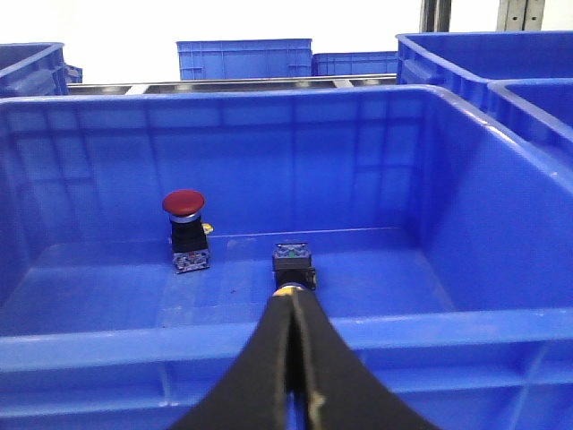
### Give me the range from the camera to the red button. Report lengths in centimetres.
39.5 centimetres

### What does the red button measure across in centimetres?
3.6 centimetres

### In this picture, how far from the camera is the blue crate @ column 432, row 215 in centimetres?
41.3 centimetres

